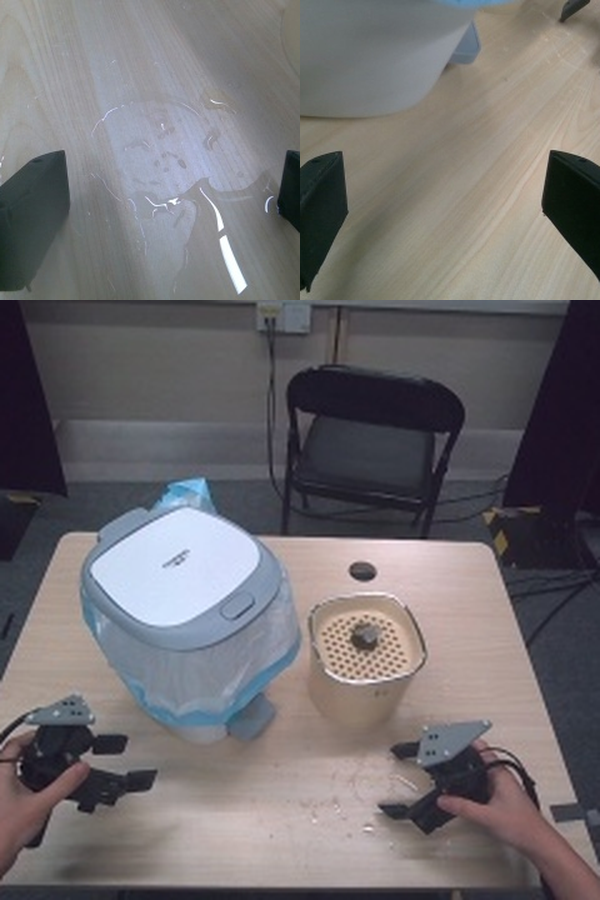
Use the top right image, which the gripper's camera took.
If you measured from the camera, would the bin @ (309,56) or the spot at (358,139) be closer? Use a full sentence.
Of the two, the bin @ (309,56) and the spot at (358,139), the one nearest the camera is the bin @ (309,56).
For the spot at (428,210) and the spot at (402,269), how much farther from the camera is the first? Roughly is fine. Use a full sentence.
The spot at (428,210) is more remote from the camera than the spot at (402,269) by 22 mm.
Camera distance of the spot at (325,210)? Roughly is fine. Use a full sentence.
The depth at the spot at (325,210) is 78 mm.
